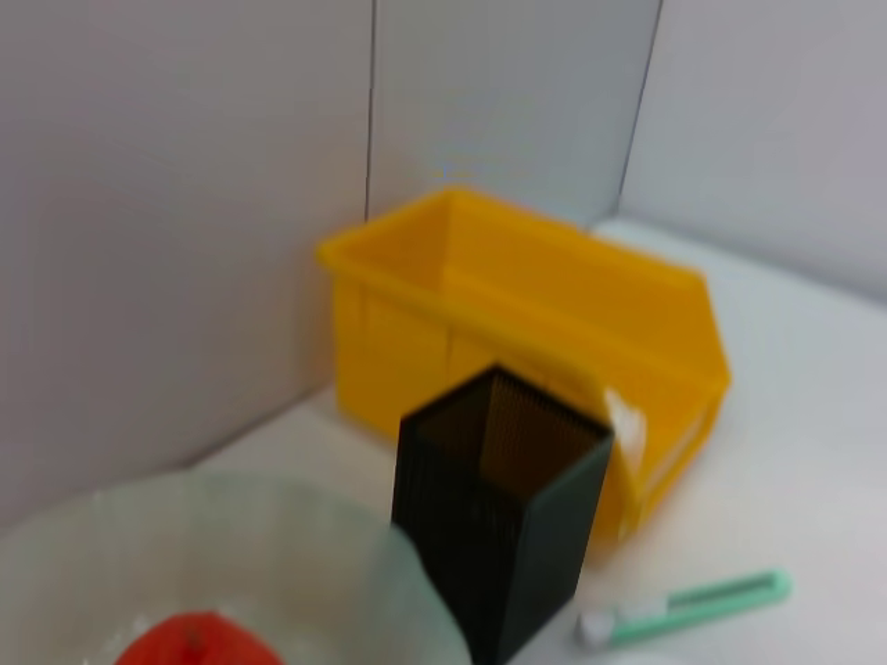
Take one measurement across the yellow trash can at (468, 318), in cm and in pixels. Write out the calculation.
Physical span ≈ 25.6 cm
Edge pixels: (323, 244), (705, 439)
Span in pixels = √((705 - 323)² + (439 - 244)²) = 429 px
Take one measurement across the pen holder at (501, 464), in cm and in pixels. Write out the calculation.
Physical span ≈ 10.2 cm
Edge pixels: (421, 558), (610, 449)
Span in pixels = √((610 - 421)² + (558 - 449)²) = 218 px
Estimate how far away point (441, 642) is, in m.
0.363
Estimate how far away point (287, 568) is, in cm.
40.5
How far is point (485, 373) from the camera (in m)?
0.416
